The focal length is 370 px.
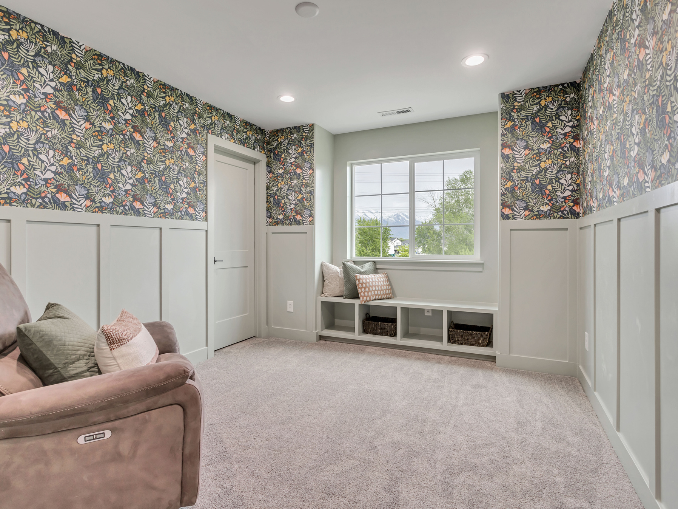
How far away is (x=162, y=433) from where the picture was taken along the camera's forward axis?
4.35 ft

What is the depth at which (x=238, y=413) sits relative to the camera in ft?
7.74

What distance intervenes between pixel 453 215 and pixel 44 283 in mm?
3591

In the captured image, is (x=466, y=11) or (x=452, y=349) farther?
(x=452, y=349)

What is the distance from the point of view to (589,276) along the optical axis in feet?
8.56

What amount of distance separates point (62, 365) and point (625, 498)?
234cm

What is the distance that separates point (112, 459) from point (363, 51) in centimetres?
265

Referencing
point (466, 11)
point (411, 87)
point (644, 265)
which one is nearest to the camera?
point (644, 265)

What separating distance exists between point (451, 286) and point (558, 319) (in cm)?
111

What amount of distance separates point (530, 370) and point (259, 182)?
3.34 meters

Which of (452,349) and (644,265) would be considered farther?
(452,349)

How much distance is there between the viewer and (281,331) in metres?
4.31

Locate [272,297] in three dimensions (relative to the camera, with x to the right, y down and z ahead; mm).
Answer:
(-776, 505, 4351)

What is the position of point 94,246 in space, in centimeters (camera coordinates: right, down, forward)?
(-167, -6, 253)

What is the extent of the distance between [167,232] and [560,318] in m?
3.33

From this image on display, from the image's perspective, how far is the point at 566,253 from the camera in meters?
3.04

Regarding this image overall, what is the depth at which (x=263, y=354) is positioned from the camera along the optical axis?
3.67 m

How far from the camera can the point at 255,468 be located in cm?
178

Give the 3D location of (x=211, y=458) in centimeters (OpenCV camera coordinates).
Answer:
(-64, 102, 186)

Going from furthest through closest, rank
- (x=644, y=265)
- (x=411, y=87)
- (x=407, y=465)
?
1. (x=411, y=87)
2. (x=407, y=465)
3. (x=644, y=265)

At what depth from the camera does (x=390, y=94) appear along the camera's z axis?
3.31 metres

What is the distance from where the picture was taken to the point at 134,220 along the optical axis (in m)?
2.80

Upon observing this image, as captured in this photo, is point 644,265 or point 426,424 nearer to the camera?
point 644,265
